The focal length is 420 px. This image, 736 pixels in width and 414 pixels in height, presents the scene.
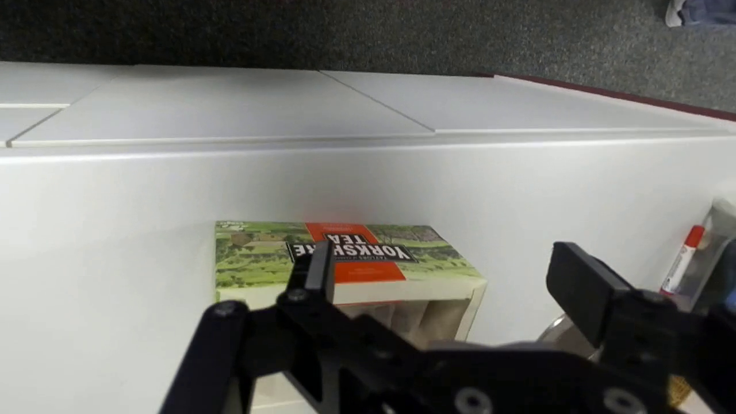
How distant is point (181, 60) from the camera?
1.287 m

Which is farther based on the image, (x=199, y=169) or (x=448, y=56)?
(x=448, y=56)

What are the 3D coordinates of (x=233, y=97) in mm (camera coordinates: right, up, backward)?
(-213, 174, -658)

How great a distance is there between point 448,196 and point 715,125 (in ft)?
1.626

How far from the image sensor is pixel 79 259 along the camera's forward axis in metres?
0.384

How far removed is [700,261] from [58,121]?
3.136 feet

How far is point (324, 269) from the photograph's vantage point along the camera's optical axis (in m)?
0.133

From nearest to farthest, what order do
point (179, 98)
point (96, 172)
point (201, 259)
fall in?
1. point (96, 172)
2. point (201, 259)
3. point (179, 98)

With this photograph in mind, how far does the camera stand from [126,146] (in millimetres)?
391

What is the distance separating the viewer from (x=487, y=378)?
0.089 meters

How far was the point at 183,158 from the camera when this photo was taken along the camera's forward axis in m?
0.384

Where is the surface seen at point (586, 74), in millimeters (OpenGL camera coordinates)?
(885, 551, -1727)

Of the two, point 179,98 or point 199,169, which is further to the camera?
point 179,98

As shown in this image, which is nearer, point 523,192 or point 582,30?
point 523,192

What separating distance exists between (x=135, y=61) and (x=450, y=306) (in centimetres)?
126.9

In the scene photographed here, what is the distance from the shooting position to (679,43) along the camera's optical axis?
1813 mm

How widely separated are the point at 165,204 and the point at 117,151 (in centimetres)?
6.1

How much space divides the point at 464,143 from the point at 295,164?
0.646 feet

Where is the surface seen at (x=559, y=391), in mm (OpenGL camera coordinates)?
(40, -38, -88)

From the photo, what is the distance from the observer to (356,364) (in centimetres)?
8.8

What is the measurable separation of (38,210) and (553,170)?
547mm

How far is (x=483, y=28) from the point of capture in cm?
149.3

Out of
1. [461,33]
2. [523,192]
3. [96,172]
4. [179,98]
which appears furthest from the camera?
[461,33]
